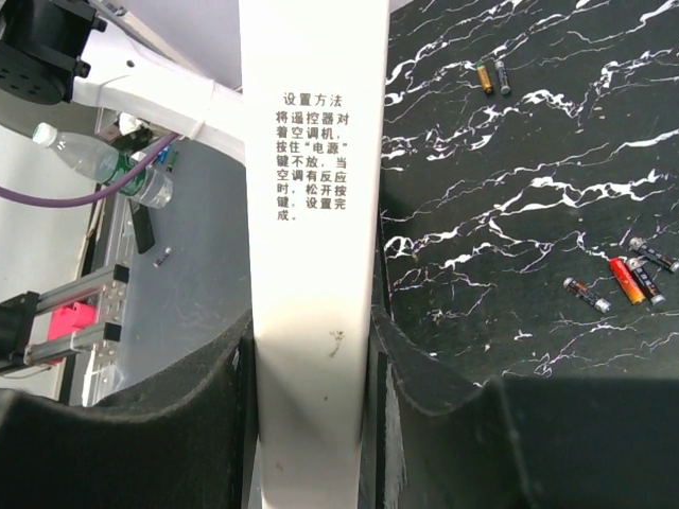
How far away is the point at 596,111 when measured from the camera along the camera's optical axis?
467 millimetres

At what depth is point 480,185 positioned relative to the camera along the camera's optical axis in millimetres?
510

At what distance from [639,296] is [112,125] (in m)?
0.975

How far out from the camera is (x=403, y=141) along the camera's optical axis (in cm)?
58.8

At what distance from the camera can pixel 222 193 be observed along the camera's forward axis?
758 millimetres

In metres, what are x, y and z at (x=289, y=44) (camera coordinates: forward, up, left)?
(0.087, 0.040, 0.010)

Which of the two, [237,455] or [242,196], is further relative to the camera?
[242,196]

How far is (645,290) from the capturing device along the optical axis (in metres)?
0.387

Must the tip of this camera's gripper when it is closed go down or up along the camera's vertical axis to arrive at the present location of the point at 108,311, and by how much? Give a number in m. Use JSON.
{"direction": "down", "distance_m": 0.082}

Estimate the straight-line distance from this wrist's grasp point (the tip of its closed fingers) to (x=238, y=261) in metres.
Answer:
0.552

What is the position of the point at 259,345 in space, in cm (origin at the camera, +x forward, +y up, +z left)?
(11.2, -2.2, 2.0)

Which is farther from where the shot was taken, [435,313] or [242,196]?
[242,196]

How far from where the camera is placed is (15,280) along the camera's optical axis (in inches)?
85.52

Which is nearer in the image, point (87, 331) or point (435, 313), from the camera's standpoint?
point (435, 313)

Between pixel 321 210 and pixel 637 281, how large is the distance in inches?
15.50

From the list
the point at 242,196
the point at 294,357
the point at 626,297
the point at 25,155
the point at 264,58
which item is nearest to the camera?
the point at 264,58

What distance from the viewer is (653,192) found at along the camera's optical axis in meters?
0.414

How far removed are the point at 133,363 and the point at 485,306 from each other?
573 mm

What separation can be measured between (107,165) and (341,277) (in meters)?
0.767

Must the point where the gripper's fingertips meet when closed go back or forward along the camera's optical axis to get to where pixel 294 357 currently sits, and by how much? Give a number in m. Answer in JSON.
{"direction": "back", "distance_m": 0.036}

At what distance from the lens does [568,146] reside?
0.471 meters

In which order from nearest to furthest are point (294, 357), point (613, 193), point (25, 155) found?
point (294, 357) < point (613, 193) < point (25, 155)

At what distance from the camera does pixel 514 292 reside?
451mm

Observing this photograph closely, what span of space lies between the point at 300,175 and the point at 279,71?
21 mm

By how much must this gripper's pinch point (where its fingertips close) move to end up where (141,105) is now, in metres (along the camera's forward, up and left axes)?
(0.268, 0.155, 0.172)

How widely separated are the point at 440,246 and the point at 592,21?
0.297 m

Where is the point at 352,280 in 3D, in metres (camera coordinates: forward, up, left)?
(0.106, -0.006, -0.003)
